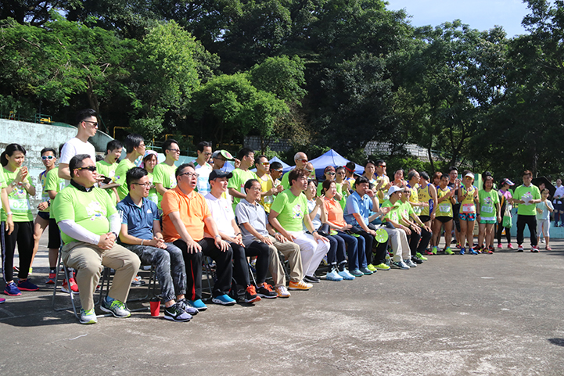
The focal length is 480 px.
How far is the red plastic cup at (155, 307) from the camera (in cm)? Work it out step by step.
Endpoints: (155, 297), (155, 316)
Actual span ≈ 19.2 cm
Apparent span = 316 - 297 = 19 px
Distance = focal length × actual span / apparent span = 480 × 19.2 / 19 = 485.1 cm
